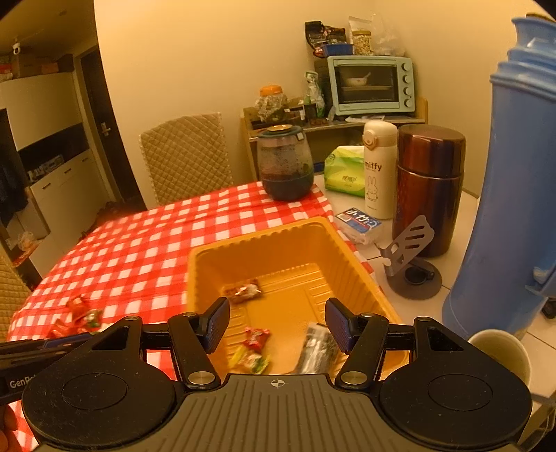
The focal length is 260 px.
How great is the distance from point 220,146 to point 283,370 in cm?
112.8

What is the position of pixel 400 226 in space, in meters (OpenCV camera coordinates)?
(0.203, -0.024, 0.396)

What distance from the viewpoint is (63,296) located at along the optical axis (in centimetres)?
43.4

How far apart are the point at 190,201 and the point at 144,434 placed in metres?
0.72

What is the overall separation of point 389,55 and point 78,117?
3221 mm

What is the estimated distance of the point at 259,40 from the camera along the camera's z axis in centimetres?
108.9

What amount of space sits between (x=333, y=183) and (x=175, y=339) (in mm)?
572

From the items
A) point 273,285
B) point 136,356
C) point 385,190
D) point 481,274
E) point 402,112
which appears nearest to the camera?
point 136,356

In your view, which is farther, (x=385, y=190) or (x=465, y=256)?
(x=385, y=190)

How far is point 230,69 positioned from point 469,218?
4.284 feet

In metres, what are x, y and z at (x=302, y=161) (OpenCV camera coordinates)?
(0.054, -0.172, 0.548)

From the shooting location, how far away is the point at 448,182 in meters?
0.30

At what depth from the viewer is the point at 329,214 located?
51.3 cm

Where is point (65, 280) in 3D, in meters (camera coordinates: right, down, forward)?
(-0.530, 0.101, 0.482)

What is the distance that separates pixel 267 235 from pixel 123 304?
286mm

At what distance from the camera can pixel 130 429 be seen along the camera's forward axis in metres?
0.04

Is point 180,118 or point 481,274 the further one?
point 180,118

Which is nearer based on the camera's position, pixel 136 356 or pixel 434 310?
pixel 136 356

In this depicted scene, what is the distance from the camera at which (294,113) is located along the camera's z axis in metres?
1.06

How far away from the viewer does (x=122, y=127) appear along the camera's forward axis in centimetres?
123.1

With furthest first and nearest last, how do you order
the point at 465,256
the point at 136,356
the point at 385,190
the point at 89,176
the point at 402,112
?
the point at 89,176 → the point at 402,112 → the point at 385,190 → the point at 465,256 → the point at 136,356

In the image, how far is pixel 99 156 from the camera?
2542 millimetres

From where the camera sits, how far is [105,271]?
0.49 m
